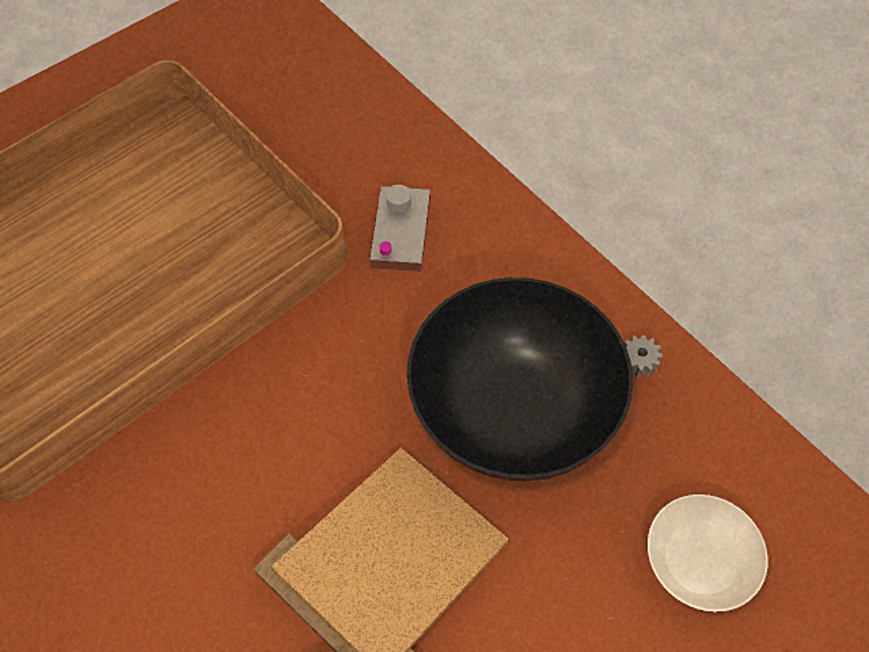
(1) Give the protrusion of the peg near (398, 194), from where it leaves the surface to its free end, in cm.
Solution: 1.2 cm
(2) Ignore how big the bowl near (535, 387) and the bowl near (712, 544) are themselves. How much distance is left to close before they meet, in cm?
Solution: 6.5 cm
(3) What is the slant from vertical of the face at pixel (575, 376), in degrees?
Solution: 52°
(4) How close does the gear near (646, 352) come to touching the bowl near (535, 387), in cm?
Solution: 2.9 cm
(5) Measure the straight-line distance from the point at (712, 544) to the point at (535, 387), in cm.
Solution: 18.4 cm
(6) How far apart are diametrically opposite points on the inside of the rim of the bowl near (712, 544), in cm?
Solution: 8.4 cm
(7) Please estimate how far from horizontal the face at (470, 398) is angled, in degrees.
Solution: 9°
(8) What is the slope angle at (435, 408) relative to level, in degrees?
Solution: 52°
